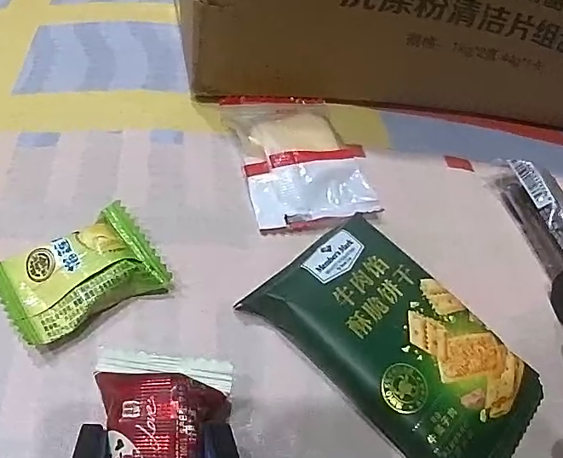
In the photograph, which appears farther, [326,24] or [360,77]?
[360,77]

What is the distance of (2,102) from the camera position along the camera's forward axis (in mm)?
194

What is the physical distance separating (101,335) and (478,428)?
0.354 feet

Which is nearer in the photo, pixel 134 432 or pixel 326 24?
pixel 134 432

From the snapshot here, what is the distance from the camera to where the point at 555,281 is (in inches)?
6.74

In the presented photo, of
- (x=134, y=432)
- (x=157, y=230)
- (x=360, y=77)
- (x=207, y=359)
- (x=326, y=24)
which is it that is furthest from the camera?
(x=360, y=77)

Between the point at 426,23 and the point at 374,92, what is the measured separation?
0.131 ft

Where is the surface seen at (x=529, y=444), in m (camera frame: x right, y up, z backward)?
(0.080, -0.060, -0.138)

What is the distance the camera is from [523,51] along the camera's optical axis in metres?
0.21

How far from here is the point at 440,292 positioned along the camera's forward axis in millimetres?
153

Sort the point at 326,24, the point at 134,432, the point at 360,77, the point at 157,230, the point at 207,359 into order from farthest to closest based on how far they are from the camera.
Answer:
the point at 360,77 > the point at 326,24 > the point at 157,230 > the point at 207,359 > the point at 134,432

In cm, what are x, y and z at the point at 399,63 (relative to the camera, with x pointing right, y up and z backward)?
(5.1, 6.8, -20.7)

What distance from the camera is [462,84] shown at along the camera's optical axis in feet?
0.72

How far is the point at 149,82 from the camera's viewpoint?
21.3cm

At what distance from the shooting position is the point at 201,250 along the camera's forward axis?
0.525 feet

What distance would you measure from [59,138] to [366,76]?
125 millimetres

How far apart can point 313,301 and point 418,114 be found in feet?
0.42

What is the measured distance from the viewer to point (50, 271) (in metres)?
0.13

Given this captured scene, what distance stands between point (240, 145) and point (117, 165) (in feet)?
0.15

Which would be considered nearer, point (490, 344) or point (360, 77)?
point (490, 344)

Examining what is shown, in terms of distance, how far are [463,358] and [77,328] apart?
0.11m

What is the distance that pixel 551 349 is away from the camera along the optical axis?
16.2 centimetres

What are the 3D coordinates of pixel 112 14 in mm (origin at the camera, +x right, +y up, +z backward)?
(-82, 115, -250)
